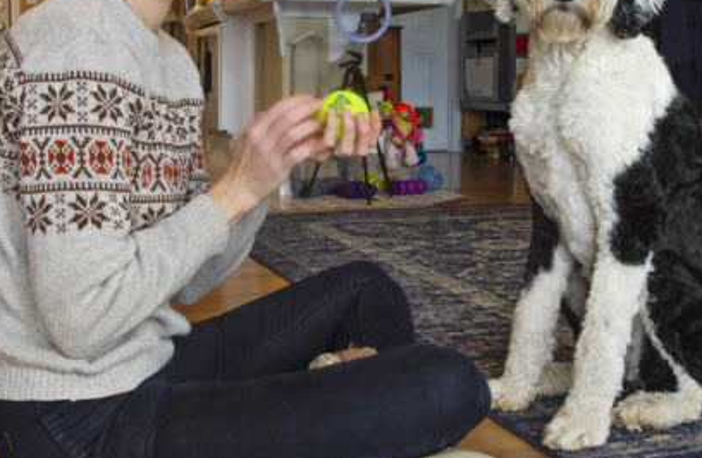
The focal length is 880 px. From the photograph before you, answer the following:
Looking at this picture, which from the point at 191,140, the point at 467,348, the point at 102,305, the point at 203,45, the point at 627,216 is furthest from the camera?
the point at 203,45

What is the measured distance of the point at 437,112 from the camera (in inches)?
326

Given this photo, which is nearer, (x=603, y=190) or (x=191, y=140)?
(x=191, y=140)

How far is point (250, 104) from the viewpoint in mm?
5073

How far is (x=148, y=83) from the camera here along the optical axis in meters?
1.01

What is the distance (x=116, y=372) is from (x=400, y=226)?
8.97ft

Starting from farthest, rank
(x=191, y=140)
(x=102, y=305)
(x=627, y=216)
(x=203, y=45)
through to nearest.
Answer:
(x=203, y=45) > (x=627, y=216) > (x=191, y=140) > (x=102, y=305)

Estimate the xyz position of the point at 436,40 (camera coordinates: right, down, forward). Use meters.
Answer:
(0.74, -1.73, 8.21)

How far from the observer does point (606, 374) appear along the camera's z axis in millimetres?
1516

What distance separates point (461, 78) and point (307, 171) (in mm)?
4023

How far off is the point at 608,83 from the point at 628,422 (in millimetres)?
562

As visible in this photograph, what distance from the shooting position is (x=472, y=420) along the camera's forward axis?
3.64ft

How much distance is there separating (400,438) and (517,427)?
55 cm

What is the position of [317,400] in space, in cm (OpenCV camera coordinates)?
(-4, 20, 103)

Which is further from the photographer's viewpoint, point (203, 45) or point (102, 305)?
point (203, 45)

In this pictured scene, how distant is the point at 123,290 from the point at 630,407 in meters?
1.00

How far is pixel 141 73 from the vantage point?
98cm

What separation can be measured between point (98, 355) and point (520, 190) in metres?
4.11

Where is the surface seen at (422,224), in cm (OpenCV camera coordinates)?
(28, -2, 375)

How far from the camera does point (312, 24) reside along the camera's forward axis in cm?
447

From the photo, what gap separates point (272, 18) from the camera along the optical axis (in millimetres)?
4599

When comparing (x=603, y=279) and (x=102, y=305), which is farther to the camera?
(x=603, y=279)

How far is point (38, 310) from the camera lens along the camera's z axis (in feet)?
3.01
